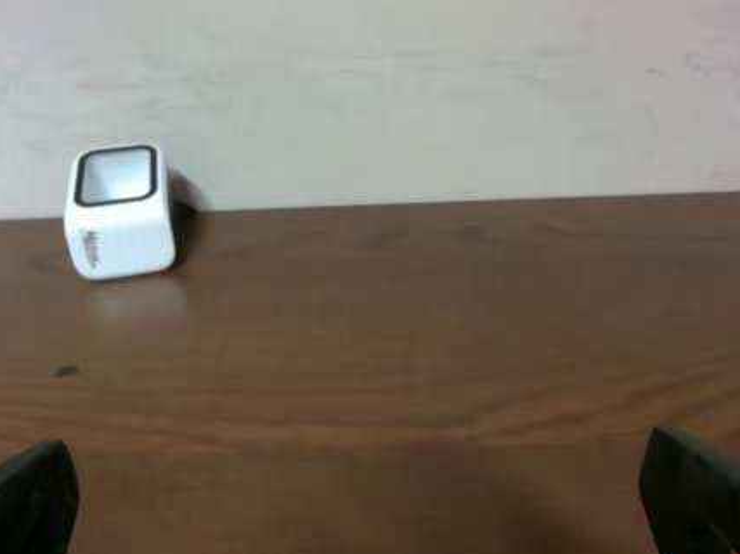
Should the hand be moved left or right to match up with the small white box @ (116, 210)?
left
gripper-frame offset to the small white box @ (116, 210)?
19.6 centimeters left / 7.0 centimeters down / 37.7 centimeters forward
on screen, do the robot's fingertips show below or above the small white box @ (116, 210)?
below
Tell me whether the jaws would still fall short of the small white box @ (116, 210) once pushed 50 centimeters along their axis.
no
